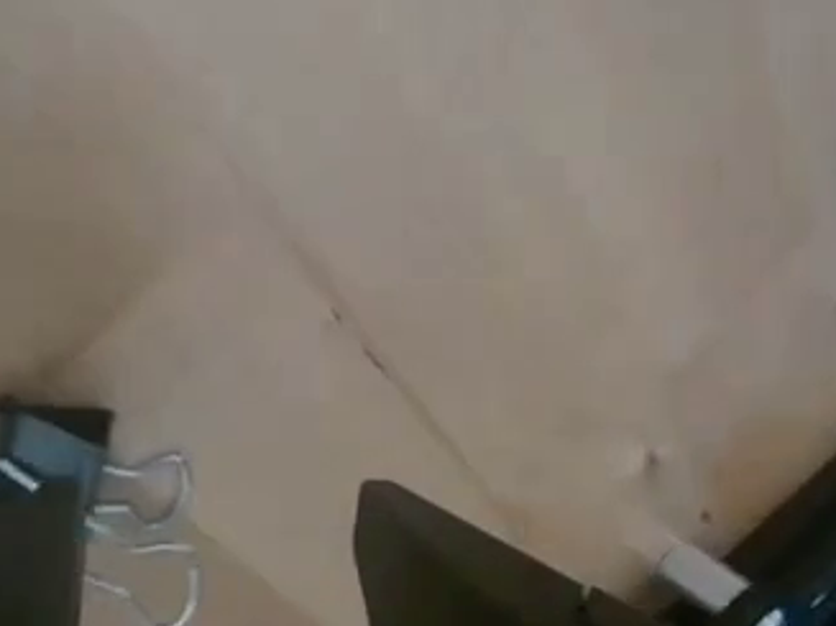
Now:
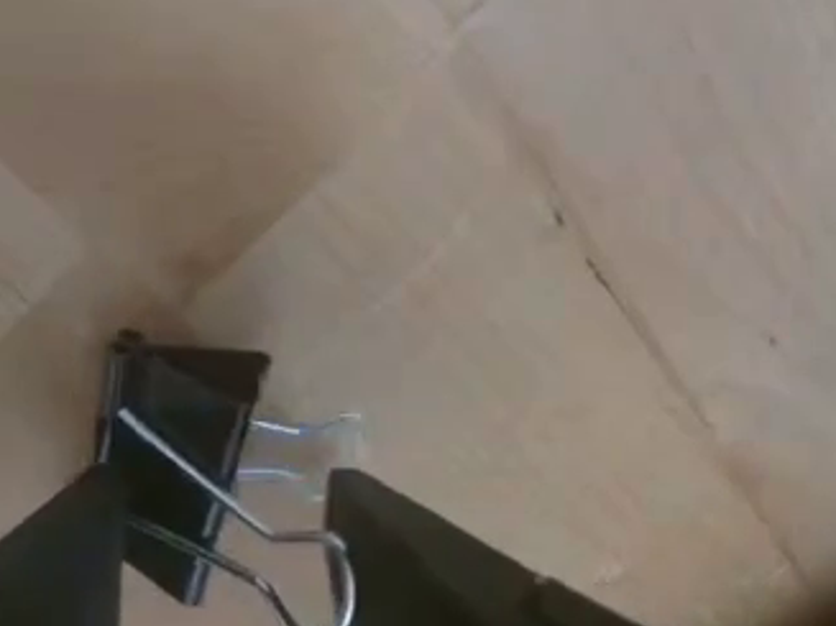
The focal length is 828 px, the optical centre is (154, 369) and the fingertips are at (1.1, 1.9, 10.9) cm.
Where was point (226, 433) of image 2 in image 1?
[83, 472]
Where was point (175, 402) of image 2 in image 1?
[43, 449]
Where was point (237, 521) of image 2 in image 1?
[102, 541]
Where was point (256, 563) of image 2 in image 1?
[116, 574]
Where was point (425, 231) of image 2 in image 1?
[235, 324]
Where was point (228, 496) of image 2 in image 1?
[92, 521]
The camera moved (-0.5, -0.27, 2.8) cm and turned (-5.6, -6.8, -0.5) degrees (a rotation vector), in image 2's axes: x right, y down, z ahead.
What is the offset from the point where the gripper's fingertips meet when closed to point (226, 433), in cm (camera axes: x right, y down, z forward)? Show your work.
In image 1: (83, 472)
Lens distortion: small
Without the rotation = (83, 472) rotated by (5.6, 6.8, 0.5) degrees = (181, 390)
Disparity in x = 181 - 226 = -45 px
Pixels from centre = 181 - 154 = 27 px
Depth = (focal length * move right - pixels from centre * move ahead) / disparity = (828 * (-0.5) - 27 * 2.8) / (-45) = (-414 - 75.6) / (-45) = -489.6 / (-45) = 10.9 cm
Right of the camera = (x - centre x) * depth / focal length = (226 - 154) * 10.9 / 828 = 0.9 cm
Down from the camera = (y - centre y) * depth / focal length = (433 - 369) * 10.9 / 828 = 0.8 cm
From the fingertips = (right, down, depth) - fingertips = (0.9, 0.8, 10.9) - (1.1, 1.9, 10.9) = (-0.2, -1.1, 0.0) cm
Between the fingers? yes
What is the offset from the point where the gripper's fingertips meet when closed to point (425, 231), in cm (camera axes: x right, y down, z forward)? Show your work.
In image 1: (235, 324)
Lens distortion: small
Without the rotation = (235, 324) rotated by (5.6, 6.8, 0.5) degrees = (338, 242)
Disparity in x = 338 - 425 = -87 px
Pixels from centre = 338 - 154 = 184 px
Depth = (focal length * move right - pixels from centre * move ahead) / disparity = (828 * (-0.5) - 184 * 2.8) / (-87) = (-414 - 515.2) / (-87) = -929.2 / (-87) = 10.7 cm
Right of the camera = (x - centre x) * depth / focal length = (425 - 154) * 10.7 / 828 = 3.5 cm
Down from the camera = (y - centre y) * depth / focal length = (231 - 369) * 10.7 / 828 = -1.8 cm
From the fingertips = (right, down, depth) - fingertips = (3.5, -1.8, 10.7) - (1.1, 1.9, 10.9) = (2.4, -3.7, -0.2) cm
Between the fingers? no
